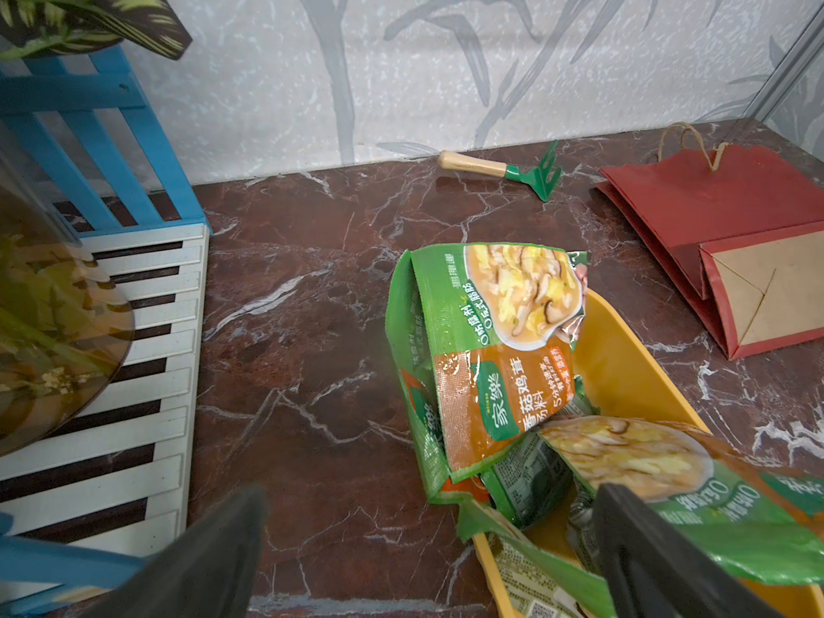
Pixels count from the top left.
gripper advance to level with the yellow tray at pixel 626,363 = 152 mm
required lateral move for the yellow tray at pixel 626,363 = right
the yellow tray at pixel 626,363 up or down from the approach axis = down
